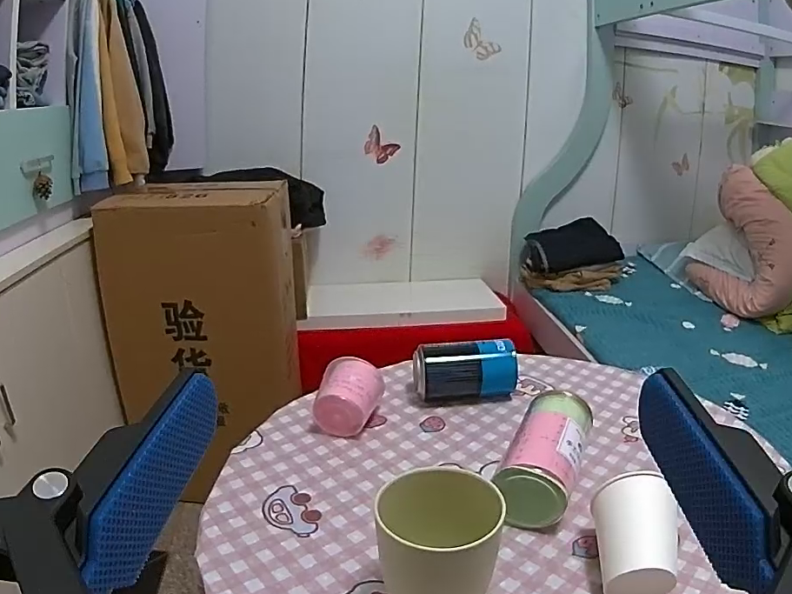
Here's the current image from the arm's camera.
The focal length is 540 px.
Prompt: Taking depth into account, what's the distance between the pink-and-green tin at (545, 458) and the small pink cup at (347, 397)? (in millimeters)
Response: approximately 211 millimeters

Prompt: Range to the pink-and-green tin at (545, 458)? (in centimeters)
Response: approximately 38.7 centimeters

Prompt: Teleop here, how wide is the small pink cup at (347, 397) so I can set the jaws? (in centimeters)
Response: approximately 6.3 centimeters

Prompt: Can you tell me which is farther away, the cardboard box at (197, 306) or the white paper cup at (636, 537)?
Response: the cardboard box

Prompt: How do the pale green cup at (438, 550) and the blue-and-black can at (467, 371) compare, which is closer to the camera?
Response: the pale green cup

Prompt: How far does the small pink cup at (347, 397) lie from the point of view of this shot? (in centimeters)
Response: approximately 50.7 centimeters

